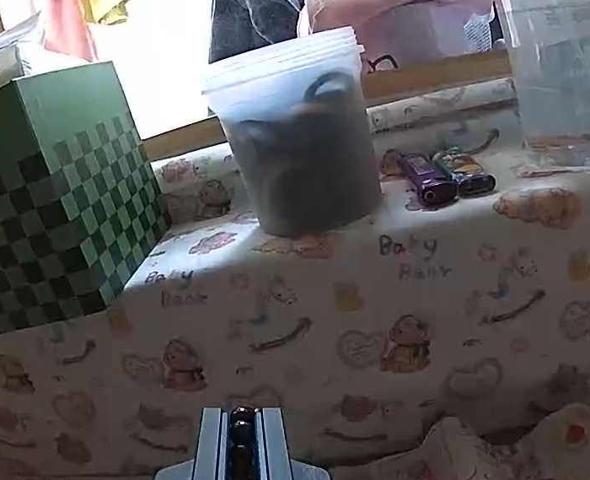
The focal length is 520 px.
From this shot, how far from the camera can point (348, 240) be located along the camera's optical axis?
270 mm

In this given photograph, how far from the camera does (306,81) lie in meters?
0.258

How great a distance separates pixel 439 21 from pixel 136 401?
39.4 centimetres

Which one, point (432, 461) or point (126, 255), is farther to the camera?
point (126, 255)

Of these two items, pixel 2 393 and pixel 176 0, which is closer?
pixel 2 393

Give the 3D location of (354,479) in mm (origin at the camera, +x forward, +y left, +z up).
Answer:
(292, -39, -145)

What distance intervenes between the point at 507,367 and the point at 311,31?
0.982 feet

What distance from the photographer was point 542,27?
268 mm

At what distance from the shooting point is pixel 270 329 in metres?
0.288

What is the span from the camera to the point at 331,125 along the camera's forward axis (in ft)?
0.891

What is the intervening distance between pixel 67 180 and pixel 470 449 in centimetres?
25.9

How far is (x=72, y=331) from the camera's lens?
29.8cm

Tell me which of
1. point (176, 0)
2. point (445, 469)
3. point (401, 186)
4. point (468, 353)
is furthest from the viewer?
point (176, 0)

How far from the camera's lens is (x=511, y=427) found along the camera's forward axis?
296mm

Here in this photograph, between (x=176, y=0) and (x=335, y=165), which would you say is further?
(x=176, y=0)

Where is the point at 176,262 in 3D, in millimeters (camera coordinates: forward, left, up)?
(303, 70, -13)

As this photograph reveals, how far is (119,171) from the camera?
0.315m

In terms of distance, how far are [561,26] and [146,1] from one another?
2.019 ft

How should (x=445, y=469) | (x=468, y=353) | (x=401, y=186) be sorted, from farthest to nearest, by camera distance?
(x=401, y=186) → (x=468, y=353) → (x=445, y=469)

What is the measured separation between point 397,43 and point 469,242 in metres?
0.232

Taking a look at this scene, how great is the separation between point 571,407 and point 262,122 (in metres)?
0.243

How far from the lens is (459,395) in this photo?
0.958 ft

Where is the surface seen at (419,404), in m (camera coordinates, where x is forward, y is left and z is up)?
(0.297, -0.077, -0.098)
